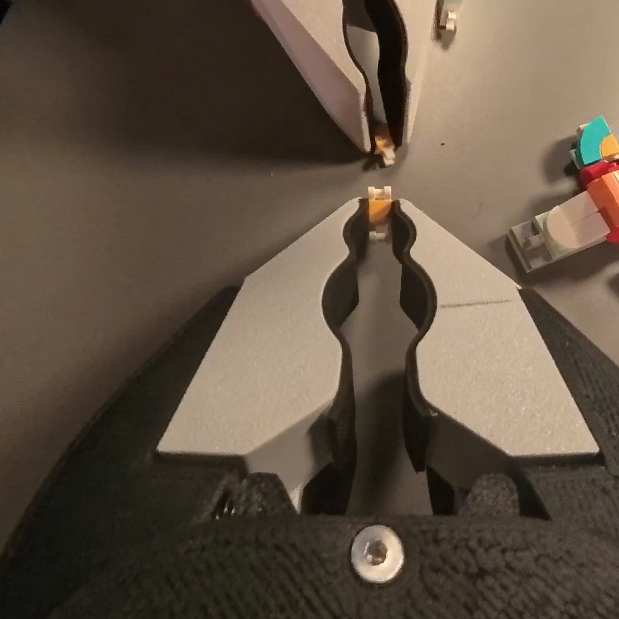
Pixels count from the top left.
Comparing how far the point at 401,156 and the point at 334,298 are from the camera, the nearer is the point at 334,298.
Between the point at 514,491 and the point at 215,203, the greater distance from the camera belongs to the point at 215,203.
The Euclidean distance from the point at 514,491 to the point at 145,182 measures 15.3 cm.
